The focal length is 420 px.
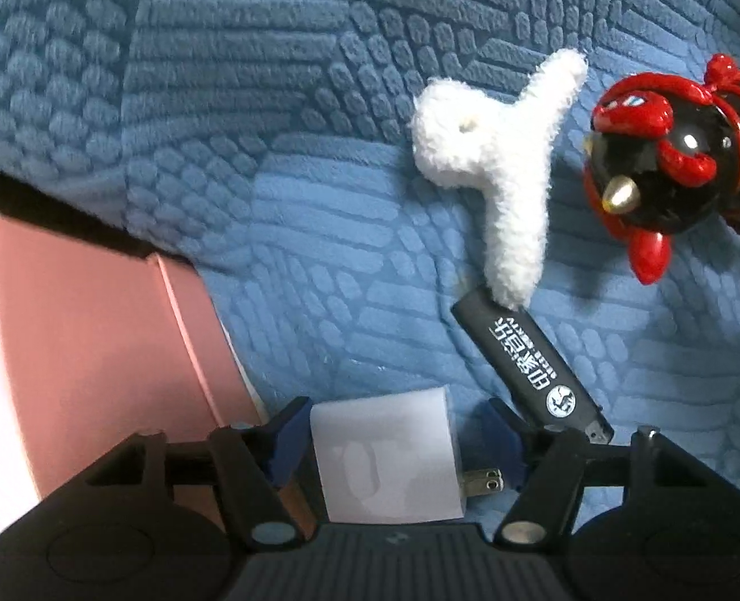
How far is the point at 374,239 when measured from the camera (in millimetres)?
186

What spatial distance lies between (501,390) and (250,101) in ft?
0.50

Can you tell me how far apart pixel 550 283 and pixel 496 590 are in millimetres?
140

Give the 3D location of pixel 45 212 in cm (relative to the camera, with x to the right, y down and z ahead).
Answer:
(-13.1, -3.6, 13.1)

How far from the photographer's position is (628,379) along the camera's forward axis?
0.15 metres

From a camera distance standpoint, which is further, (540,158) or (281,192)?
(281,192)

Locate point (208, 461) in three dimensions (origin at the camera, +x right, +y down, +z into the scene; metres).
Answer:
(-0.039, 0.037, 0.090)

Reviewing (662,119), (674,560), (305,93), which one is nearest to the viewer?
(674,560)

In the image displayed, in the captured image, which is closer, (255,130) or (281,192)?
(255,130)

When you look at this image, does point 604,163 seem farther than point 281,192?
No

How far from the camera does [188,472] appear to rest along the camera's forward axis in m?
0.09

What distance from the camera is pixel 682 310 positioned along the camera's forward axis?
0.481 feet

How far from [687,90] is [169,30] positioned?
0.16 metres

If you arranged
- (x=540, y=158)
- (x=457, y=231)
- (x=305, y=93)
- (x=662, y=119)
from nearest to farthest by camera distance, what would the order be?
(x=662, y=119) → (x=540, y=158) → (x=305, y=93) → (x=457, y=231)

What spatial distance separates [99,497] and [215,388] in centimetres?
11.8

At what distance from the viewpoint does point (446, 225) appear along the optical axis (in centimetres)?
17.8

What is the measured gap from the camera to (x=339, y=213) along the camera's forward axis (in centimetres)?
18.9

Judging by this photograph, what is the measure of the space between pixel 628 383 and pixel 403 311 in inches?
4.01

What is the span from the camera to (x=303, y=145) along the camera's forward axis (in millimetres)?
179

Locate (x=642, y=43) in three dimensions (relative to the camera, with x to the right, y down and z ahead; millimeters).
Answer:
(135, -133, 153)

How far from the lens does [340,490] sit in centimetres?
14.0

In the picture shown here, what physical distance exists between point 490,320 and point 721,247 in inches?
4.56

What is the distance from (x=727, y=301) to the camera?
13.9 centimetres
